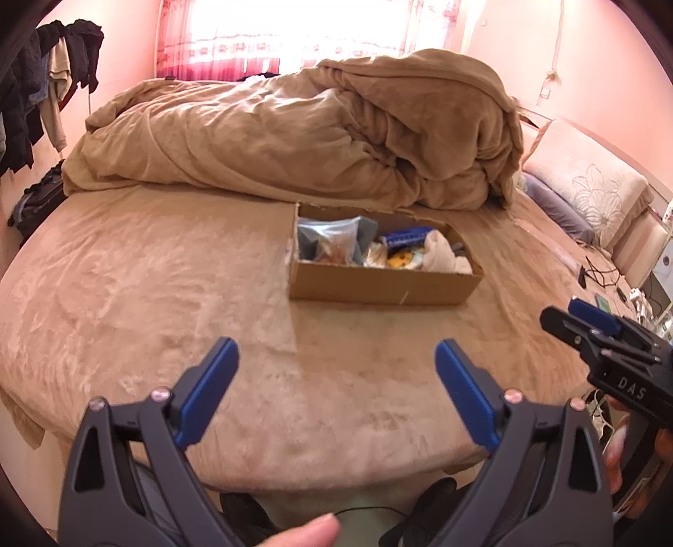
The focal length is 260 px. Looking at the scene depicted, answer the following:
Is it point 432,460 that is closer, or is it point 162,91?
point 432,460

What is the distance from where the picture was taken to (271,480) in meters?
0.175

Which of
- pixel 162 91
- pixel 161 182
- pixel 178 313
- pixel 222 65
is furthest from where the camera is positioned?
pixel 222 65

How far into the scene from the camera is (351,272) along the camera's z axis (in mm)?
274

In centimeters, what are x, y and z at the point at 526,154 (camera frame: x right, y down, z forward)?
(113.1, -69.6, 109.3)

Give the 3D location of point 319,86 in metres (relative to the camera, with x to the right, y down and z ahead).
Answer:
(-0.039, -0.461, 0.521)

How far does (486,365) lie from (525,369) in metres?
0.079

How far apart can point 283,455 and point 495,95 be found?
59.7cm

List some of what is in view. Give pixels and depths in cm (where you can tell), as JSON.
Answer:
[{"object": "shallow cardboard box", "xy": [378, 288], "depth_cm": 30.1}, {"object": "clear plastic bag", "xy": [332, 240]}, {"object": "bunched tan duvet", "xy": [316, 126], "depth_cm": 40.6}]

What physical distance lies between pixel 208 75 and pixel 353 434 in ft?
9.776

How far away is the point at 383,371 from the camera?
0.264m

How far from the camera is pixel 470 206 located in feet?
2.015

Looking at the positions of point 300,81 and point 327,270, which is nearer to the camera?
point 327,270

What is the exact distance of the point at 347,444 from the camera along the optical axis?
207mm

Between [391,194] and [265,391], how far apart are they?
0.449m

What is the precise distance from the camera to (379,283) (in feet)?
0.967

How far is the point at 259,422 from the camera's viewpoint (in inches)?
8.07

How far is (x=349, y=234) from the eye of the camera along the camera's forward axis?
11.74 inches
